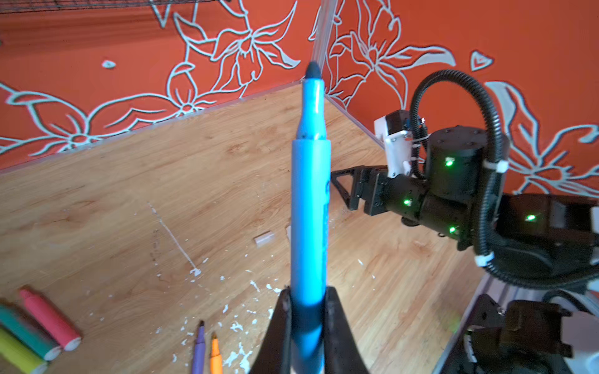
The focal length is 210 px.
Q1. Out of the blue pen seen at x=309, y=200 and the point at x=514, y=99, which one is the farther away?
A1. The point at x=514, y=99.

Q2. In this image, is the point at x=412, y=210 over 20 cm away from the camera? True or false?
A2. True.

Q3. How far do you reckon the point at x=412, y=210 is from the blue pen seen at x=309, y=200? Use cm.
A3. 25.6 cm.

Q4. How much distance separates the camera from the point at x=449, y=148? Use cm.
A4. 20.8 cm.

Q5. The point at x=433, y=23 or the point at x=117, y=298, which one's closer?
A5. The point at x=117, y=298.

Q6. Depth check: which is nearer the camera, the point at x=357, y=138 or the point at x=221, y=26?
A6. The point at x=221, y=26.

